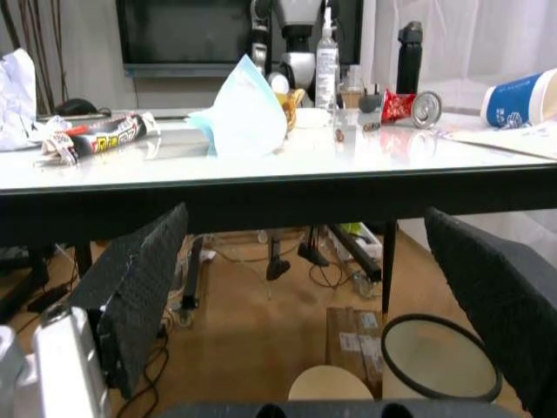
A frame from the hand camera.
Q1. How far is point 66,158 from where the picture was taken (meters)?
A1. 0.318

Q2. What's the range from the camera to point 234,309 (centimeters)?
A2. 149.4

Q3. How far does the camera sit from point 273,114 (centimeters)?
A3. 35.9

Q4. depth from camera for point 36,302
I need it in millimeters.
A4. 1484

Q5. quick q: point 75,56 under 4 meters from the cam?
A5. Yes

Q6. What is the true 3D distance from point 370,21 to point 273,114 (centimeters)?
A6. 241.5

